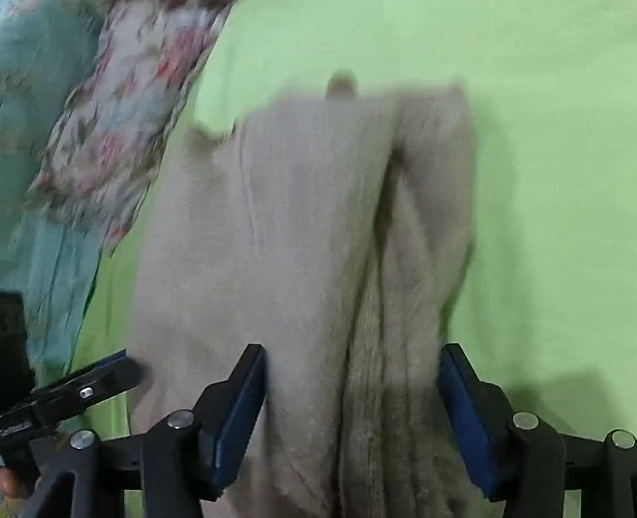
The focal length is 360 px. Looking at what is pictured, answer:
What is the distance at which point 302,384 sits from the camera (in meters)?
0.101

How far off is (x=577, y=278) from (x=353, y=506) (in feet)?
0.325

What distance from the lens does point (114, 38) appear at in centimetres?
42.5

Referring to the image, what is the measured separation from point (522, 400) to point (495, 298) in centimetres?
3.4

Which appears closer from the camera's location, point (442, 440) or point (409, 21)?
point (442, 440)

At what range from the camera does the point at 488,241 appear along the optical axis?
0.362 feet

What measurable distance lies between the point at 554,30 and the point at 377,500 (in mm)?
200

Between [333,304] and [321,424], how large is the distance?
0.117 feet

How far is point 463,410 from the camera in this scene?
0.081 metres

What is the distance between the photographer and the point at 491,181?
4.51 inches

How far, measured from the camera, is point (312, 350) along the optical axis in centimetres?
10.2

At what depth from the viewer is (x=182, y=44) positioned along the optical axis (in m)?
0.437

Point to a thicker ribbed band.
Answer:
(373,399)

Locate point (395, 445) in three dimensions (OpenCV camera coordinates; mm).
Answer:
(23, 58, 97)

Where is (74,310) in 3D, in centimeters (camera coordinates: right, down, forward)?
(-45.8, 9.3, 54.5)

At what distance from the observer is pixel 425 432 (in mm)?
99

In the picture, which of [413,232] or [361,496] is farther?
[413,232]
